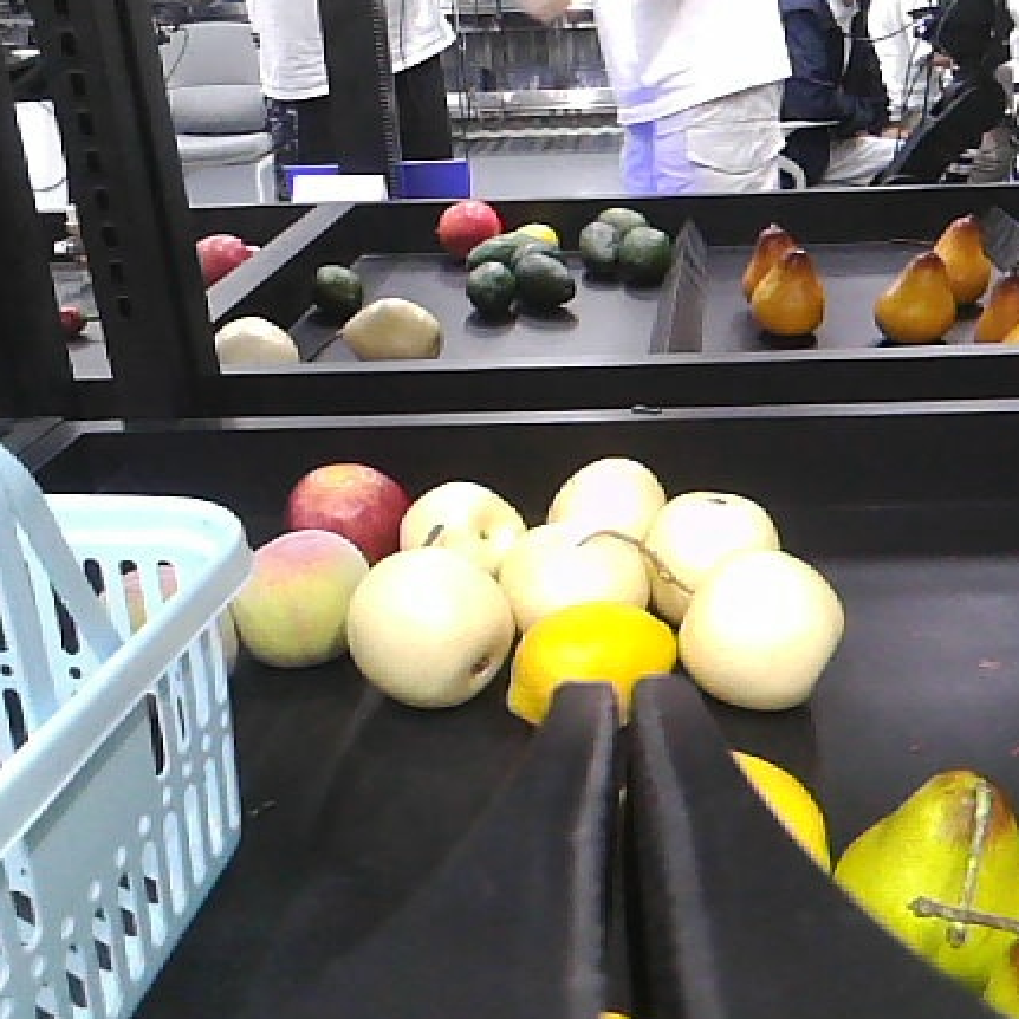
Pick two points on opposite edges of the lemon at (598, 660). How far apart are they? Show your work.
Real size: about 8.2 cm
Opposite edges: (515, 663), (676, 658)
Size in the image = sqrt((676 - 515)^2 + (663 - 658)^2) = 161 px
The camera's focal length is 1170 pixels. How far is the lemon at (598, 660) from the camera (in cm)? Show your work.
Distance from the camera = focal length * real size / size in the image = 1170 * 8.2 / 161 = 59.6 cm
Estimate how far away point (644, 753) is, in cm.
10.1
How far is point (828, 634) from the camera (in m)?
0.585
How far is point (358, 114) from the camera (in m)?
2.094
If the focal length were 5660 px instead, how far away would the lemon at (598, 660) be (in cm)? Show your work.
Distance from the camera = focal length * real size / size in the image = 5660 * 8.2 / 161 = 288.3 cm
